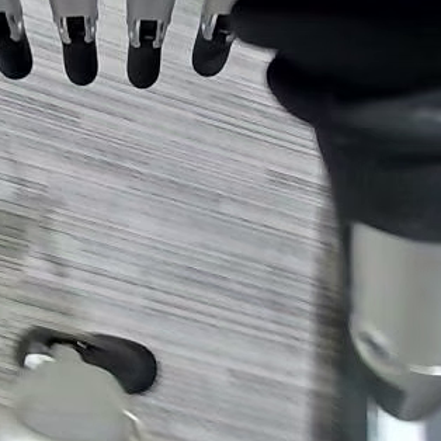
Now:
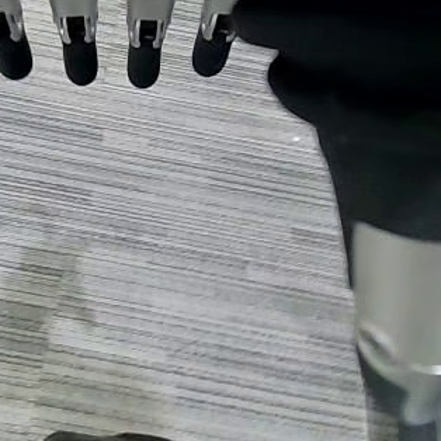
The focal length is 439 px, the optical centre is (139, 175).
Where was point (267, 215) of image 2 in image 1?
[246, 154]
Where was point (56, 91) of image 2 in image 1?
hidden
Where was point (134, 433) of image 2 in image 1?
[103, 333]
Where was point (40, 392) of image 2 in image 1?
[19, 292]
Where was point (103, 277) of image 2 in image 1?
[84, 196]
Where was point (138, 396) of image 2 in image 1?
[109, 303]
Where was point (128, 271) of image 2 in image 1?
[110, 193]
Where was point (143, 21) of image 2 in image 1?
on the gripper
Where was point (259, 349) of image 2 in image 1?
[222, 272]
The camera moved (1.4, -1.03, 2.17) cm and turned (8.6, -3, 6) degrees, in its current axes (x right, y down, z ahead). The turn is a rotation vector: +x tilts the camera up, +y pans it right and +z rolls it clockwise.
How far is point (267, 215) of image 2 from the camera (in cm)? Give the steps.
Match in image 1: (246, 154)
Lens distortion: small
Without the rotation = (246, 154) rotated by (-8.6, 3, -6) degrees = (272, 208)
Parallax in y = 208 - 215 = -7 px, too small to triangulate
Depth ≈ 69.1 cm
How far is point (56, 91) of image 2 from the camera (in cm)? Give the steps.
Match in image 1: hidden, so can't triangulate
Depth ≈ 74.3 cm
